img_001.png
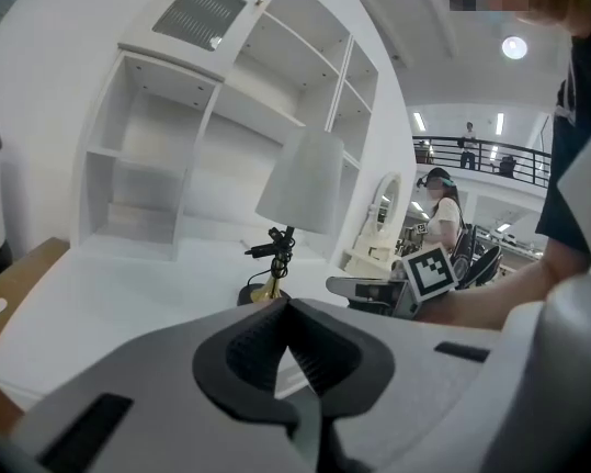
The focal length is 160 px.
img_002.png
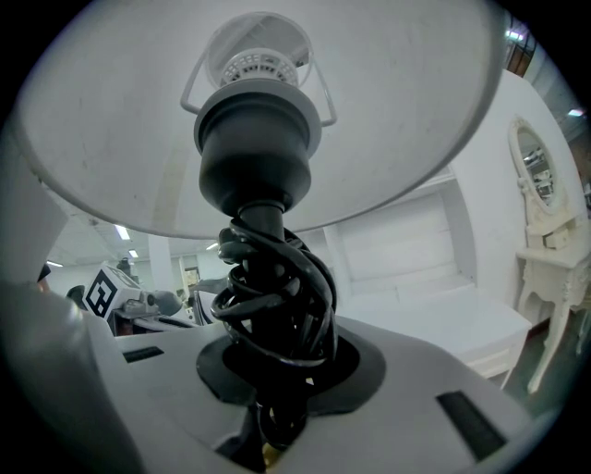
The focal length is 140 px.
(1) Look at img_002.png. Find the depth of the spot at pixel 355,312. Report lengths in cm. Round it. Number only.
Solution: 62
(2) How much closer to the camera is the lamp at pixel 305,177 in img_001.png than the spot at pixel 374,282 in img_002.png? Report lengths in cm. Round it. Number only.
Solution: 55
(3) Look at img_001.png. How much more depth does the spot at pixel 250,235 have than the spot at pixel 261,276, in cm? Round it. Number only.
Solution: 27
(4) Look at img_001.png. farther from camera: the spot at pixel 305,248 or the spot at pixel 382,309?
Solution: spot at pixel 305,248
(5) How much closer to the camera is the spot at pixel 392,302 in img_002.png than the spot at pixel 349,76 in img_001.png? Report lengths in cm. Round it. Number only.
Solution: 14
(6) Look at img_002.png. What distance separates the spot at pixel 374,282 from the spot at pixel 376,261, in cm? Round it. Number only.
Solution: 13
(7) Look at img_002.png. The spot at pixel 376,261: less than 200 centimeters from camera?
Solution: Yes
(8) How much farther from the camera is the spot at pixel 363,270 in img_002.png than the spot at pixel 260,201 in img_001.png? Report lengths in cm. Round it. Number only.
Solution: 55
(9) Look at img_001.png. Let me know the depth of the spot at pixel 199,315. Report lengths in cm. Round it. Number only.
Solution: 27
